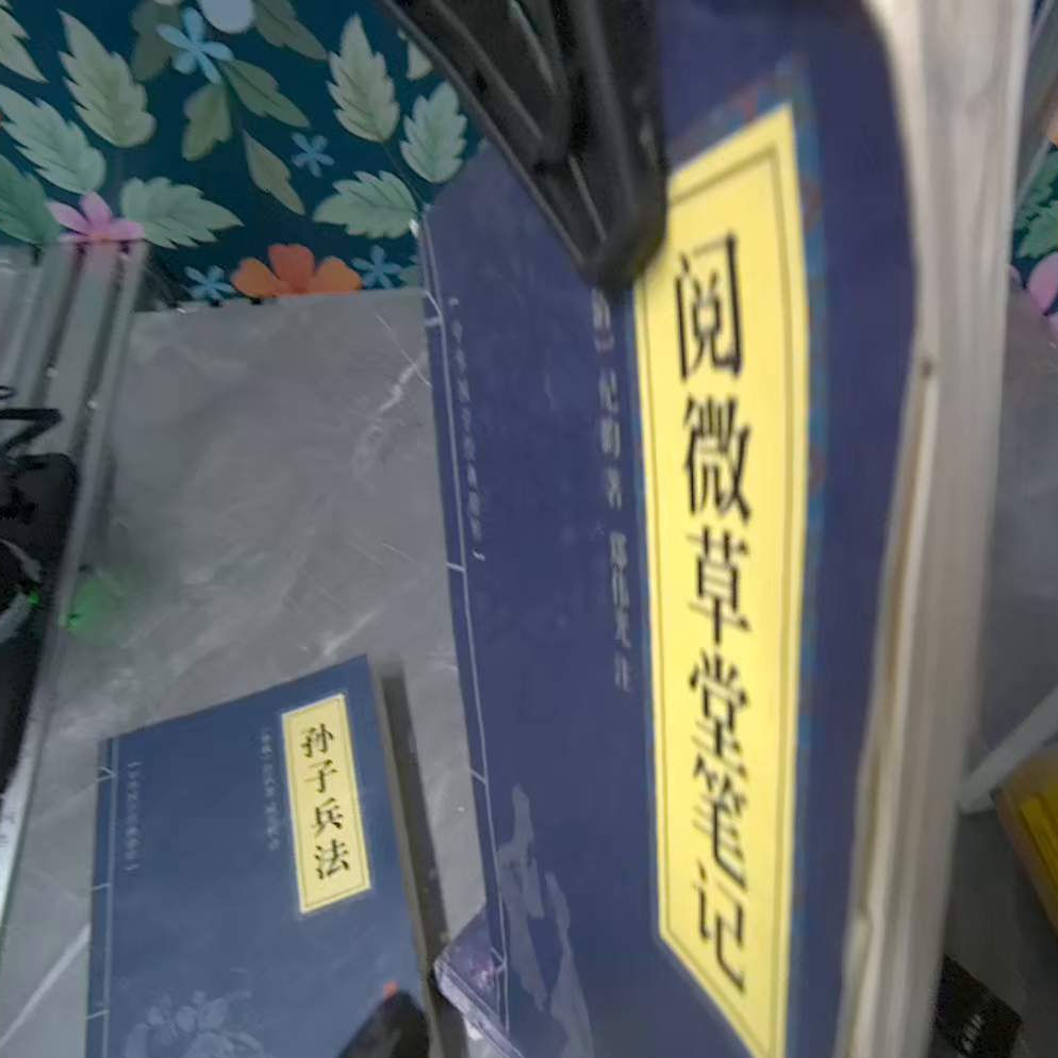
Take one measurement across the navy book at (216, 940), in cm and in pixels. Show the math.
Physical size: about 14.0 cm
Endpoints: (91, 935), (414, 949)
Size in the image = sqrt((414 - 91)^2 + (949 - 935)^2) = 323 px
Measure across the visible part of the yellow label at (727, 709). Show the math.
Physical size: about 9.6 cm
Endpoints: (717, 145), (734, 1031)
Size in the image = sqrt((734 - 717)^2 + (1031 - 145)^2) = 886 px
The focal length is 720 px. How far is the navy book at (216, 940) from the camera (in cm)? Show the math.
Distance = focal length * physical size / size in the image = 720 * 14.0 / 323 = 31.2 cm
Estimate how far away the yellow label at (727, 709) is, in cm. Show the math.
Distance = focal length * physical size / size in the image = 720 * 9.6 / 886 = 7.8 cm
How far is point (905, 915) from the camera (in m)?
0.06
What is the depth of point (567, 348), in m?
0.11
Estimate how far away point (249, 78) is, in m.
0.51
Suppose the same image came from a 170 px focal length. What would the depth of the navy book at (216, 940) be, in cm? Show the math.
Distance = focal length * physical size / size in the image = 170 * 14.0 / 323 = 7.4 cm
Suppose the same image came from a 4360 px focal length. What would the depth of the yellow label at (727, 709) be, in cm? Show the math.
Distance = focal length * physical size / size in the image = 4360 * 9.6 / 886 = 47.2 cm
